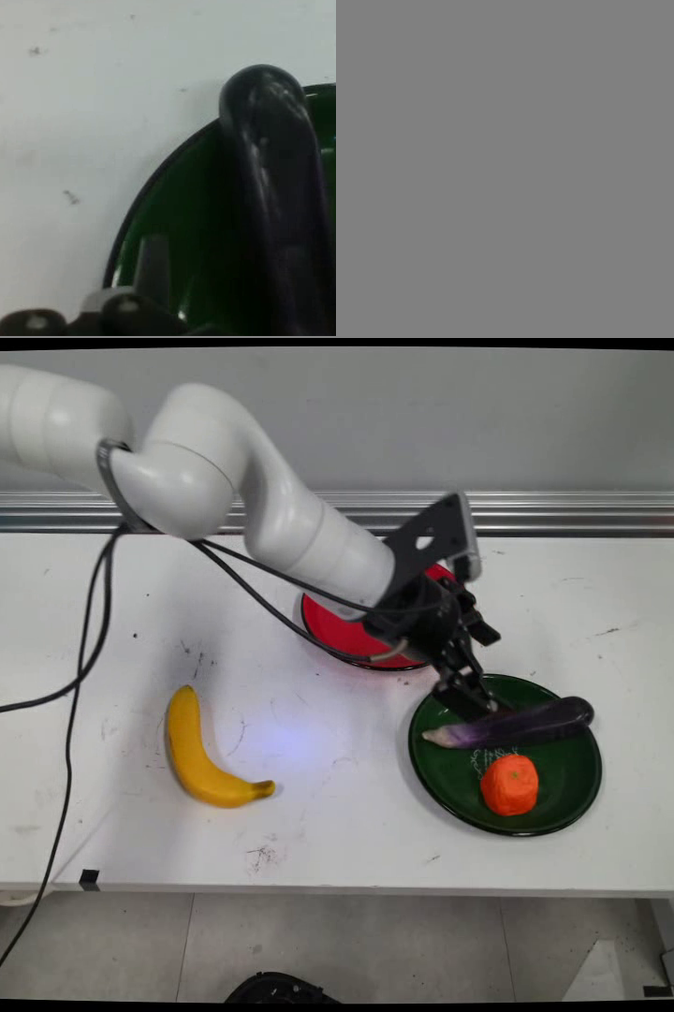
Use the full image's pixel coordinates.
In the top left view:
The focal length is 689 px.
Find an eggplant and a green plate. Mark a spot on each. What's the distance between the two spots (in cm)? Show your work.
Eggplant: at (280, 189), depth ≈ 29.2 cm
Green plate: at (183, 182), depth ≈ 33.1 cm
Gap across the image ≈ 4.2 cm
Depth gap = 33.1 - 29.2 = 3.9 cm
Distance = √(gap across the image² + depth gap²) = √(4.2² + 3.9²) = 5.7 cm
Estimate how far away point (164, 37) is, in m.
0.41
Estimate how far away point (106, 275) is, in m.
0.31
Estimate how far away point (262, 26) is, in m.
0.41
